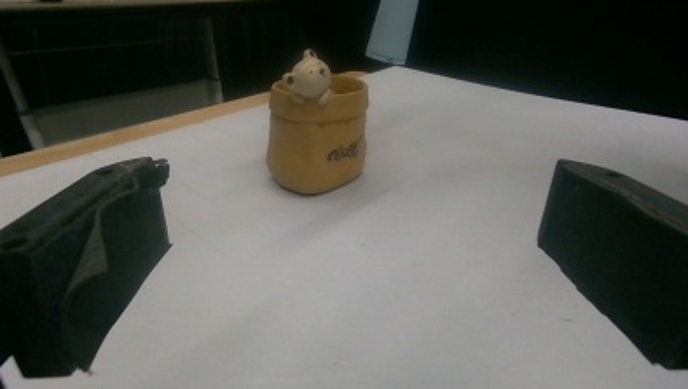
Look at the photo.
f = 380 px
Operator: distance from camera to the surface at [589, 342]?
Robot: 0.186 m
Operator: Could you work out the distance between the surface at [589, 342] and the surface at [540, 103]?
Robot: 0.425 m
Operator: What's the distance from my viewpoint to the surface at [308, 300]?
Robot: 0.201 m
Operator: Determine whether the surface at [564, 203] is positioned farther from the camera than the surface at [271, 295].
Robot: no
Operator: Along the viewing direction, how far away is the surface at [327, 150]?
Robot: 0.278 m
